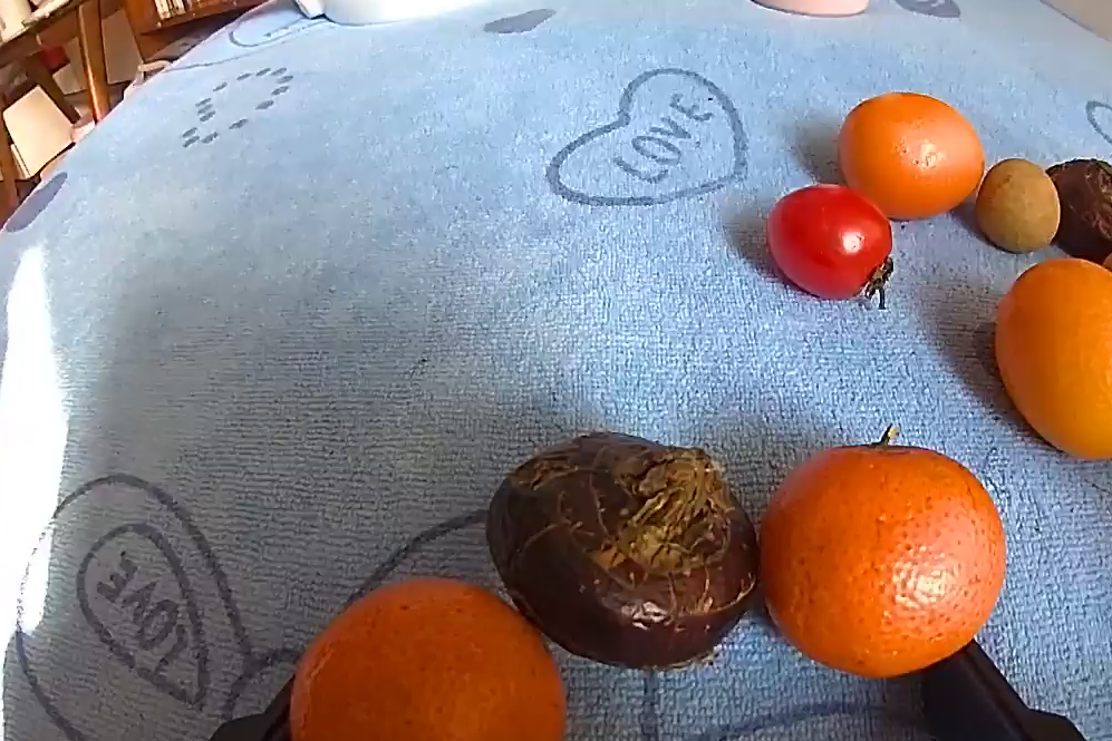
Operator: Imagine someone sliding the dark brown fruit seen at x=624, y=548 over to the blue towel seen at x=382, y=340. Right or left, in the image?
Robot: left
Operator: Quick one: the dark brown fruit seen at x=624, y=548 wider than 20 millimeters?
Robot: yes
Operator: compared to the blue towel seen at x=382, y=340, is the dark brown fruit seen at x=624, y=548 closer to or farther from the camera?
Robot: closer
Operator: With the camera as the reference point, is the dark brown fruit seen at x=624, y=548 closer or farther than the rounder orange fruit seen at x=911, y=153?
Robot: closer
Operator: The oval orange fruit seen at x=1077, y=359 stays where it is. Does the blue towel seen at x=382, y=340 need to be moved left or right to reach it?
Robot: right
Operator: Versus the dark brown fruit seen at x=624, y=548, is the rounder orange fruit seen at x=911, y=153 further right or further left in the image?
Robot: right
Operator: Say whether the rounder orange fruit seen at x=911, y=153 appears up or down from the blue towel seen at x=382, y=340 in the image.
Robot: up
